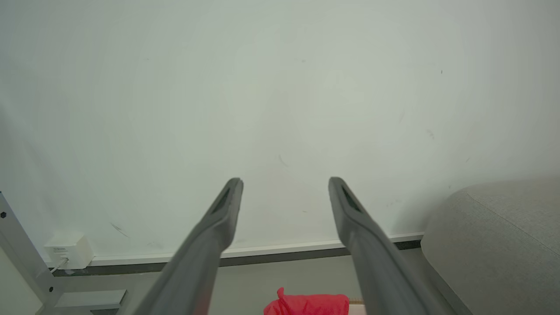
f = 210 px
**what is distance of the point at x=148, y=12 to the camera**
16.3 inches.

**In terms of depth, which comes first from the camera: the point at x=511, y=254 or the point at x=419, y=64?**
The point at x=511, y=254.

**How far does the point at x=232, y=221 lie from the point of view of this shot?**
3.4 inches.

**I need to know: is the point at x=59, y=76 over 30 inches from the camera? (yes/no)**
No.

**What's the distance to the point at x=86, y=15 from the camera position?**
15.8 inches.

**Say the depth of the point at x=133, y=93.**
18.5 inches.

